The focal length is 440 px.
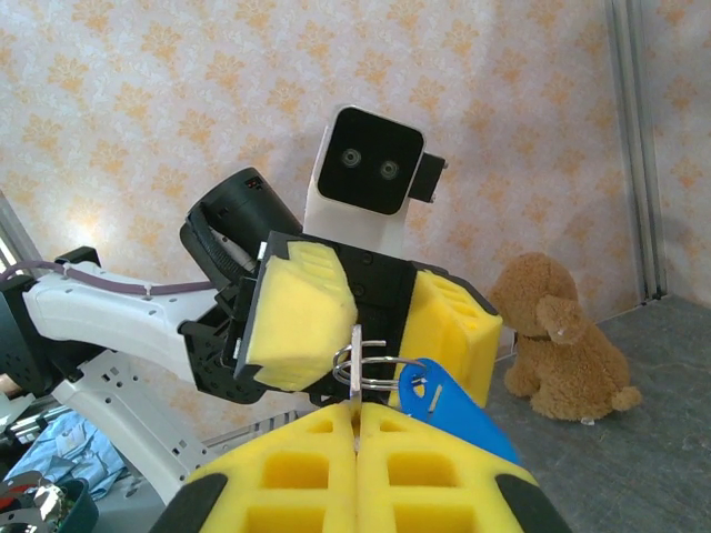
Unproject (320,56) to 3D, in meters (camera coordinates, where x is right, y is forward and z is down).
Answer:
(-0.060, 0.654, -0.313)

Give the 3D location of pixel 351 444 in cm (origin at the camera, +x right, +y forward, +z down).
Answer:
(-0.1, 7.3, 3.1)

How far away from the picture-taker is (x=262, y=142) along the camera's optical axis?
67.9 centimetres

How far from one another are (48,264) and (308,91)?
435 millimetres

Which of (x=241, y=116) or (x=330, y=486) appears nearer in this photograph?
(x=330, y=486)

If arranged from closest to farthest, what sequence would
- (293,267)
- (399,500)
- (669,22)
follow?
(399,500) → (293,267) → (669,22)

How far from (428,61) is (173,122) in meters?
0.403

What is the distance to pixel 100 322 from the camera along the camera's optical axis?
0.354m

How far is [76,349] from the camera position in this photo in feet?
1.353

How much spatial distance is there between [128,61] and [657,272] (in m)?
0.966

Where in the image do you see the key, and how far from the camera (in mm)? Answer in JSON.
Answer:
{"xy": [356, 378], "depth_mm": 94}

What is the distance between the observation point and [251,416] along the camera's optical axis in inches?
32.23

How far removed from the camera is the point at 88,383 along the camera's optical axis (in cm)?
41.4

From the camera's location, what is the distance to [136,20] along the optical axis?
0.611m

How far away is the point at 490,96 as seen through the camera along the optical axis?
27.71 inches

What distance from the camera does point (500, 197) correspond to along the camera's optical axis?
757 millimetres

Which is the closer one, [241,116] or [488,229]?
[241,116]

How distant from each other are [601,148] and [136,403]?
800 millimetres
